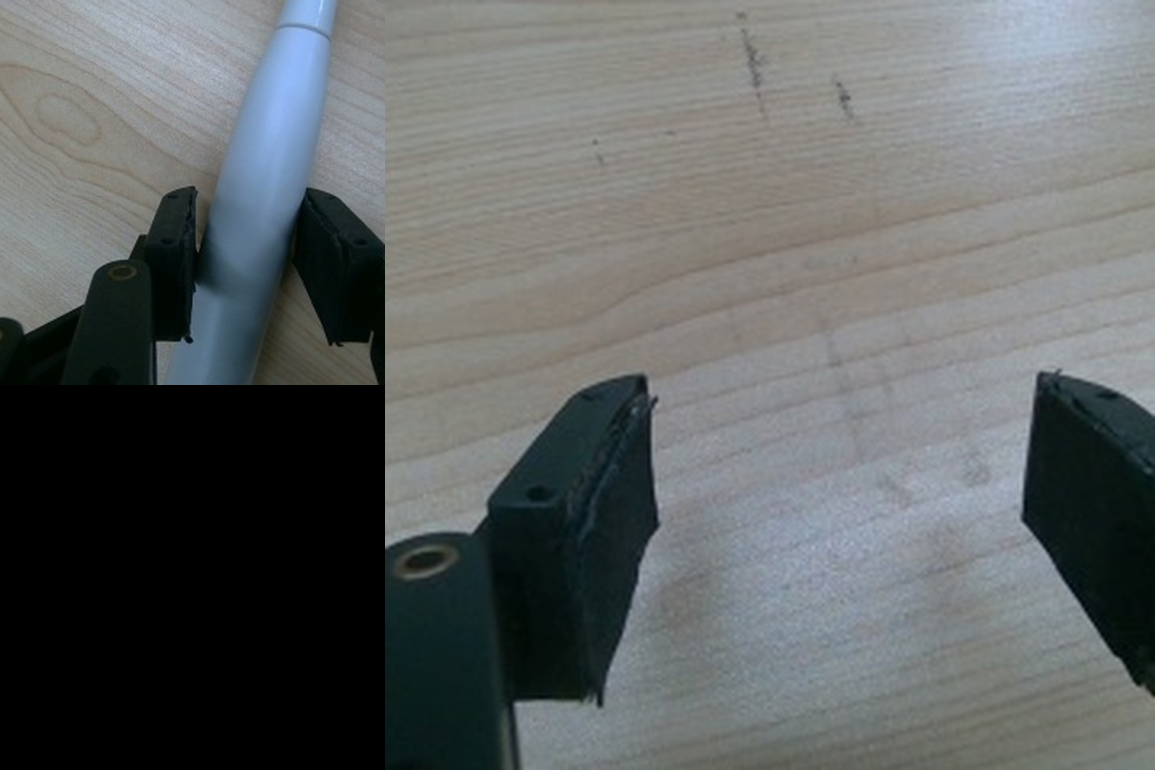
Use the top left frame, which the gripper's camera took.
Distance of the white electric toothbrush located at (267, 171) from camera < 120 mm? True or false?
True.

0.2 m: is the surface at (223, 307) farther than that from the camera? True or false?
False.

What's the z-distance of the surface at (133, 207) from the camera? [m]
0.119 m.

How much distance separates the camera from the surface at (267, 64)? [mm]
100 mm.

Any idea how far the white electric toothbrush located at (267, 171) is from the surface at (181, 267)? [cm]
3.0 cm.

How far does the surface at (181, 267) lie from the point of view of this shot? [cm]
7.2 cm.

